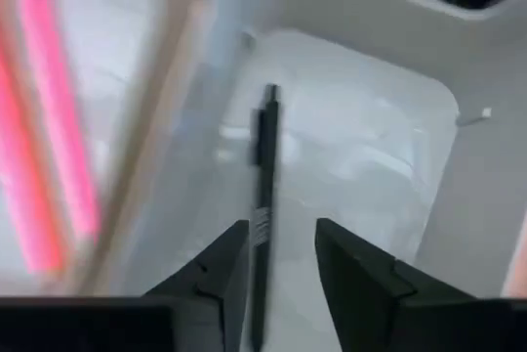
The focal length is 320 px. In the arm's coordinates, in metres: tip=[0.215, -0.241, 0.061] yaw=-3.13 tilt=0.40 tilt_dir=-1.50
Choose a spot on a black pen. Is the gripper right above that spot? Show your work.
Black pen: pixel (263, 186)
Where the gripper would land: (272, 216)
Offset right in the picture ≈ -0.005 m
Offset up in the picture ≈ 0.017 m
Picture right, in the arm's axes = (cos(yaw), sin(yaw)) = (cos(-3.13), sin(-3.13)) = (-1.000, -0.012)
Picture up, in the arm's axes = (-sin(yaw), cos(yaw)) = (0.012, -1.000)
Move = offset right × picture right + offset up × picture up = -0.005 × (-1.000, -0.012) + 0.017 × (0.012, -1.000) = (0.005, -0.017) m
Goal = tip + move = (0.215, -0.241) + (0.005, -0.017) = (0.220, -0.258) m
Length of the move = √(0.005² + (-0.017)²) = 0.018 m
Lined up (within 0.02 m)? 0.018 < 0.02, so yes
